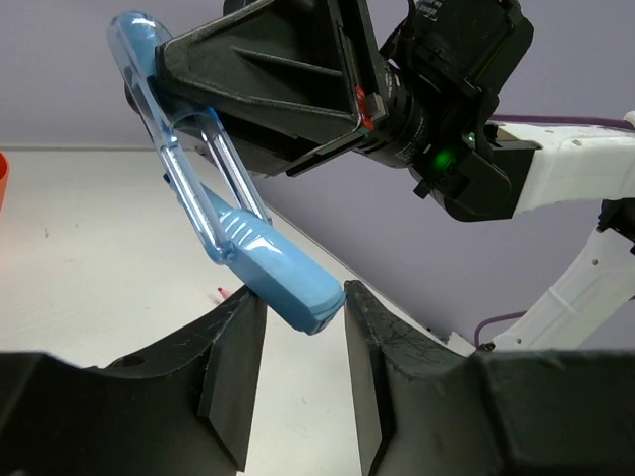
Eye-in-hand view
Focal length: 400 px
nearer item, the spot at (436, 86) vs the spot at (26, 273) = the spot at (436, 86)
foreground pick, the spot at (275, 101) vs the spot at (39, 275) = the spot at (275, 101)
distance from the spot at (371, 425) to the spot at (39, 275) = 0.475 metres
estimated depth of the spot at (371, 425) = 0.071 metres
depth of the spot at (461, 104) = 0.248 metres
sensor-to-spot at (372, 367) distance = 0.070 metres
real distance the spot at (275, 101) to the spot at (461, 104) = 0.151 metres
line length the spot at (436, 86) to the spot at (372, 367) = 0.220 metres
